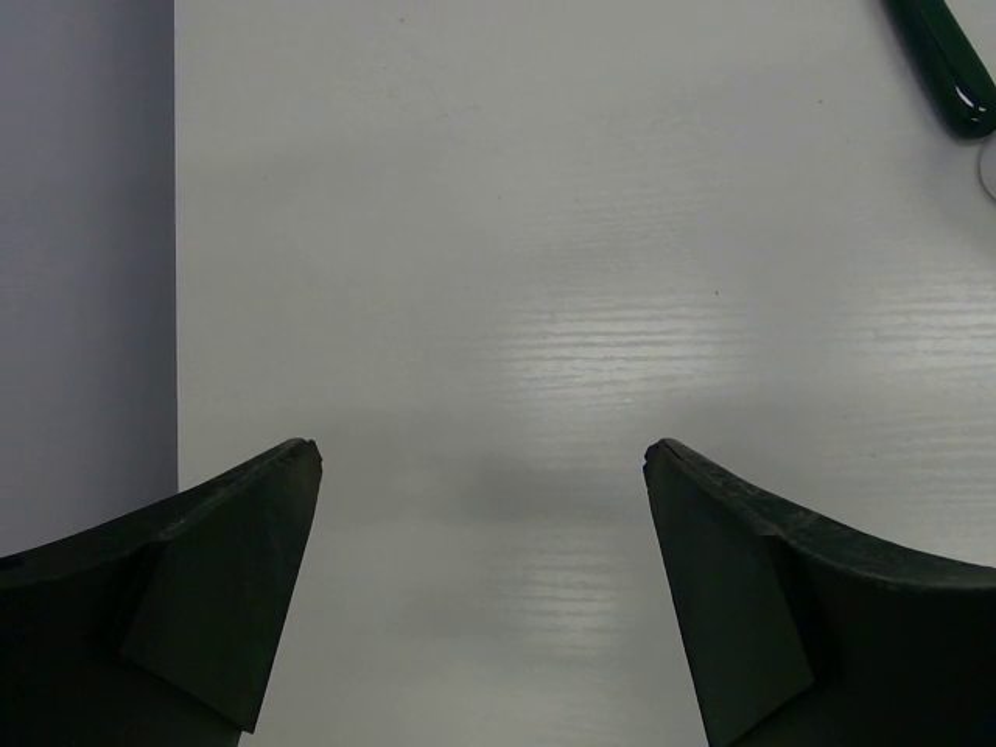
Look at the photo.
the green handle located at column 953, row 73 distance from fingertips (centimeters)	19.3
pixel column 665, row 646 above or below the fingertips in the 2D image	below
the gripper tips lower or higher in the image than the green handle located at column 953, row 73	lower
